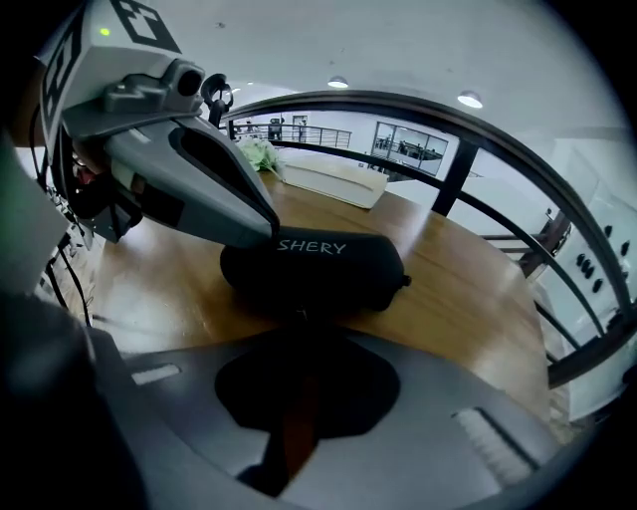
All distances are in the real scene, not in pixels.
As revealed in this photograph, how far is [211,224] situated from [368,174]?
333mm

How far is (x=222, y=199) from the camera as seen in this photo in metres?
0.065

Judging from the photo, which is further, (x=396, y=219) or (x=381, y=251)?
(x=396, y=219)

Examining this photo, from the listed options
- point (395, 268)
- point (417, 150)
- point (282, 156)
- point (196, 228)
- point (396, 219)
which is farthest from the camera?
point (417, 150)

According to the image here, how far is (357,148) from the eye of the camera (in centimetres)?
479.8

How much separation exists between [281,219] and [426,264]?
0.221 metres

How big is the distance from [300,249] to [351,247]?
0.128 ft

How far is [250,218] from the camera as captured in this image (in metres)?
0.076

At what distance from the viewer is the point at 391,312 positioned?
0.129 metres

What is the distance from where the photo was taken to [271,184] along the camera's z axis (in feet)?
1.111

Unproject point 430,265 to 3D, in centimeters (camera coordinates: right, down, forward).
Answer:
(15.7, 1.9, 17.8)

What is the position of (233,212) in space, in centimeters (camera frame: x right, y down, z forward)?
(-4.1, -1.9, 6.8)

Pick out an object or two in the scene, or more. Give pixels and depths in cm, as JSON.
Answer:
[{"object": "case", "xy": [319, 269], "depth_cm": 10.9}]

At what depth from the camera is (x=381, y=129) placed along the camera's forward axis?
4.173m

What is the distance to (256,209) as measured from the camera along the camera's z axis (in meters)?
0.084

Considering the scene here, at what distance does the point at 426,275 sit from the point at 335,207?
0.185 m

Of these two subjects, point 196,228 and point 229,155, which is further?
point 229,155

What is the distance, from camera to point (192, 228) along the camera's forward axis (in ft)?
0.207
